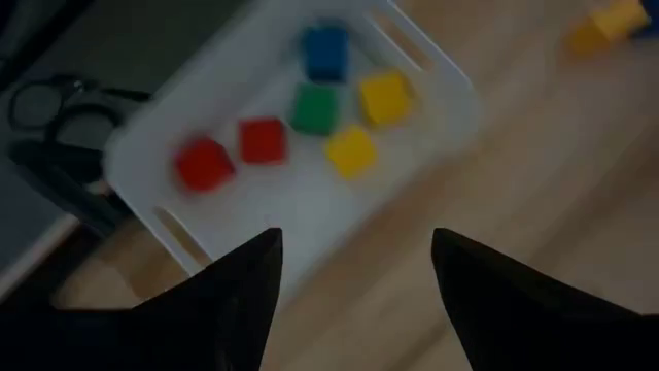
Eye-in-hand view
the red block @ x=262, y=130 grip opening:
32 millimeters
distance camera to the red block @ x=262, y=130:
233 millimeters
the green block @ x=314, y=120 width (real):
29 millimeters
